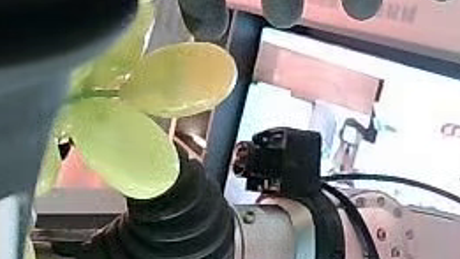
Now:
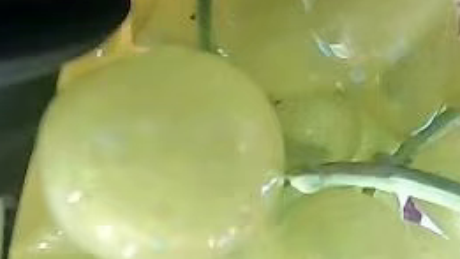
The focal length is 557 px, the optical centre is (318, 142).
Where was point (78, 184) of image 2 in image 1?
moved
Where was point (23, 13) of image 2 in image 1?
on the gripper
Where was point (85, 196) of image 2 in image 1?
moved
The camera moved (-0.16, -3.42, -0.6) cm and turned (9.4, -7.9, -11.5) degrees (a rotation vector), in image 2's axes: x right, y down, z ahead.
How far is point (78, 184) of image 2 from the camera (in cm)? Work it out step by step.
Same point in image 1: it moved, so can't triangulate
Depth by eye ≈ 7.9 cm
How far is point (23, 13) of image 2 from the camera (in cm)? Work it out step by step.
Same point in image 1: it moves with the camera, so can't triangulate
Depth by eye ≈ 5.6 cm
